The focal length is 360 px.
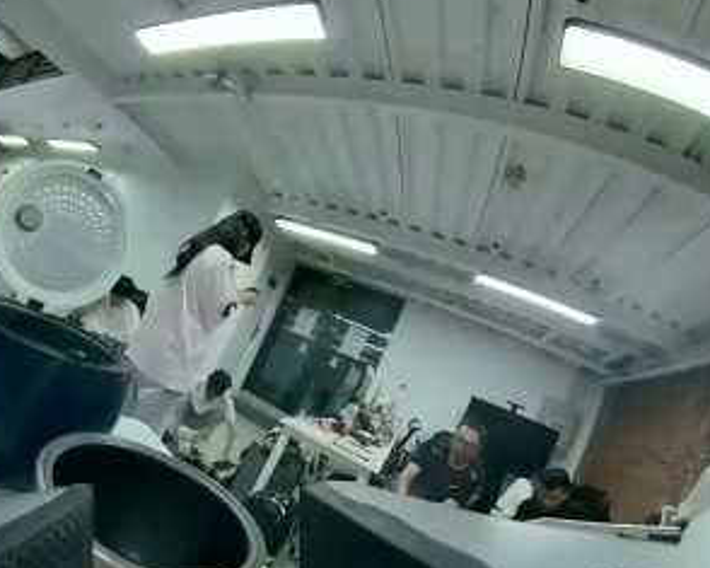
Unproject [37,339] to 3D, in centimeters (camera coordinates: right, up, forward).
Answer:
(-49.0, -8.7, 42.3)

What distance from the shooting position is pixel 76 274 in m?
0.513

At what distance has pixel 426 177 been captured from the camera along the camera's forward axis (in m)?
3.164

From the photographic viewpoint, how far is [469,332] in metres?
5.057

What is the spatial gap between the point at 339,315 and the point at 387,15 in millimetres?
3803

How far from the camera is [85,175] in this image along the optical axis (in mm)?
501

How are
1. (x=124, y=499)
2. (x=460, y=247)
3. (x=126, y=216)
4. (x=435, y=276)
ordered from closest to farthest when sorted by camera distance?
(x=124, y=499), (x=126, y=216), (x=460, y=247), (x=435, y=276)

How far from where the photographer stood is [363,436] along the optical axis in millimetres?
2664

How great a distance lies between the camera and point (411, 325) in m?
5.090

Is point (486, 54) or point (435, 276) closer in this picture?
point (486, 54)

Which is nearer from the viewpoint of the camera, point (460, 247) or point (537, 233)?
point (537, 233)

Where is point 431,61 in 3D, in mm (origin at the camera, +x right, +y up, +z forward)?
(502, 1239, 2047)

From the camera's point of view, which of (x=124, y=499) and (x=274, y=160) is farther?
(x=274, y=160)

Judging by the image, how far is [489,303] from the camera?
15.614 ft

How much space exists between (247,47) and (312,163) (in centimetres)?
139.5

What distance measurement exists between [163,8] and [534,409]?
18.489 feet

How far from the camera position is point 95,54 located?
2464 mm

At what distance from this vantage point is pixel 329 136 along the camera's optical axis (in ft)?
9.966

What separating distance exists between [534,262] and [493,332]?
154.5 cm

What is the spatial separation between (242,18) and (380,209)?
2.570 metres

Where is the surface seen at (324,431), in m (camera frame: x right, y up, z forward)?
(-0.147, -0.912, 2.221)

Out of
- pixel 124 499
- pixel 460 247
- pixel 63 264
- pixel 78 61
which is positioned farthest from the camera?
pixel 460 247

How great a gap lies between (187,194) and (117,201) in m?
3.556
